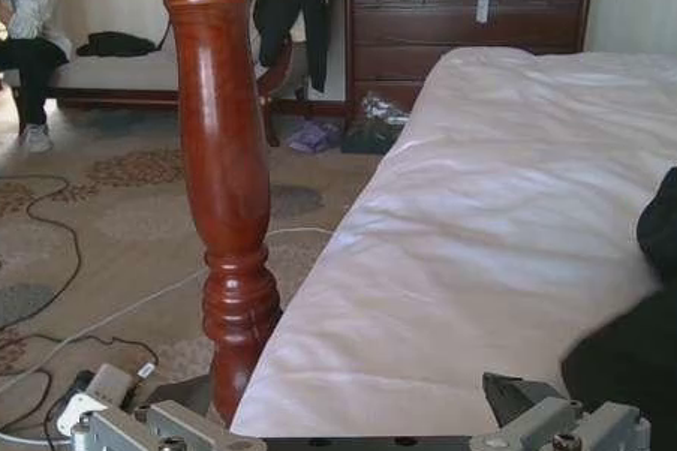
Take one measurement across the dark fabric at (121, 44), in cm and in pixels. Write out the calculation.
Real size: about 43.9 cm
Edges: (84, 44), (155, 44)
Size in the image = 155 - 84 = 71 px
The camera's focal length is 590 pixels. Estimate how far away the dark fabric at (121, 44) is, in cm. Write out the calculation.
Depth = focal length * real size / size in the image = 590 * 43.9 / 71 = 364.8 cm
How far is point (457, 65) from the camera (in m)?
1.38
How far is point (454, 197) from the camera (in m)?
0.62
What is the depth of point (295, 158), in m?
2.92
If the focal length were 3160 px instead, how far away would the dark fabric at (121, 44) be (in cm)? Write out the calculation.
Depth = focal length * real size / size in the image = 3160 * 43.9 / 71 = 1953.9 cm
